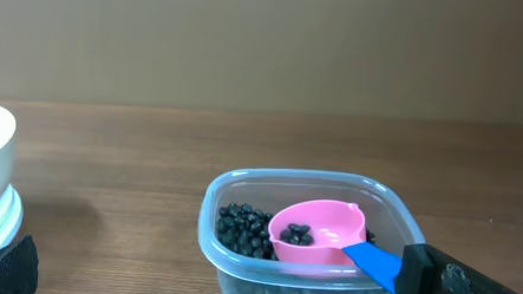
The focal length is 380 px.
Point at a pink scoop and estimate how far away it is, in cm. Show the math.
Pixel: (334, 217)
Edge pixels: (269, 230), (365, 233)
Apparent size = sqrt((365 - 269)^2 + (233 - 230)^2) = 96 px
Real size: about 7.3 cm
Depth = focal length * real size / apparent size = 380 * 7.3 / 96 = 28.9 cm
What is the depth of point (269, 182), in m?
0.339
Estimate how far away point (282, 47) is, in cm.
59.4
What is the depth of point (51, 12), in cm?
58.0
